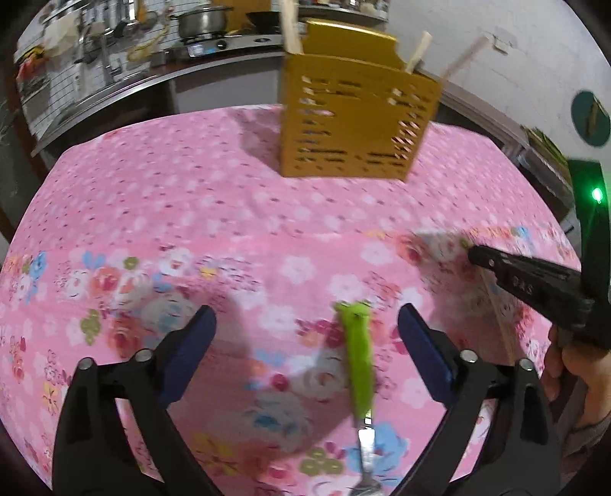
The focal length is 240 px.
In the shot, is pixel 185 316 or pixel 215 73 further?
pixel 215 73

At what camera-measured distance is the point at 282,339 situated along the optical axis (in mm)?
143

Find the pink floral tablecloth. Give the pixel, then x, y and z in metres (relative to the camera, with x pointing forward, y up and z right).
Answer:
(190, 214), at (0.196, 0.026, -0.104)

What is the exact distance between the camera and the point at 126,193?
204 millimetres

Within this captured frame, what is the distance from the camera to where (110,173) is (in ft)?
0.738

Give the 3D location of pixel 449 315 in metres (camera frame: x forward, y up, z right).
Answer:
(0.161, -0.060, 0.119)

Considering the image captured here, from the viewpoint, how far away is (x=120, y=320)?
0.129 m

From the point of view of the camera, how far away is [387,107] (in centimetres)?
18.4

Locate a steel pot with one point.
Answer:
(206,23)

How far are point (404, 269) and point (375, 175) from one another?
0.119 meters

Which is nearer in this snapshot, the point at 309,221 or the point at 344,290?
the point at 344,290

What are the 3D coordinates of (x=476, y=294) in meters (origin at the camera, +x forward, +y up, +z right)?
(0.174, -0.048, 0.159)

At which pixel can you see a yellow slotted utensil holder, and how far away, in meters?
(356, 113), 0.189 meters

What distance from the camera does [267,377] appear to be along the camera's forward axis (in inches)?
5.00

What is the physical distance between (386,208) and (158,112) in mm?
1008

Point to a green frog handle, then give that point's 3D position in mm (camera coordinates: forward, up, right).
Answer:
[359,361], at (131, -74, 34)

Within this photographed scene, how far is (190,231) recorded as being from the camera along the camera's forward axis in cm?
18.5

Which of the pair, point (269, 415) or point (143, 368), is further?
point (269, 415)

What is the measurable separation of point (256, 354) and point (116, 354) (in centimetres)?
10.7

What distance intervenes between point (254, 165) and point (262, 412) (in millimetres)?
229

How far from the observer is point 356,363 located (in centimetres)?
13.0
